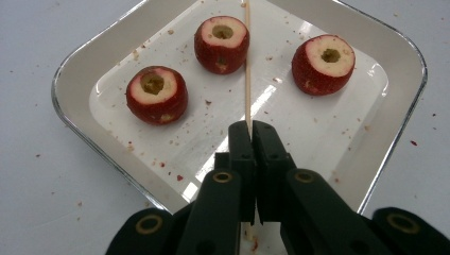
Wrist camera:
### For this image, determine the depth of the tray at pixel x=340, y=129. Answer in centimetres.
12.1 centimetres

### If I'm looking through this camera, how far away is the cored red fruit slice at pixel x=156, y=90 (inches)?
4.4 inches

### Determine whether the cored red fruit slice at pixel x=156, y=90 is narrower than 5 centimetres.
Yes

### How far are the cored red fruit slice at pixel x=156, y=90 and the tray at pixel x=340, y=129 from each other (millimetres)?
96 millimetres

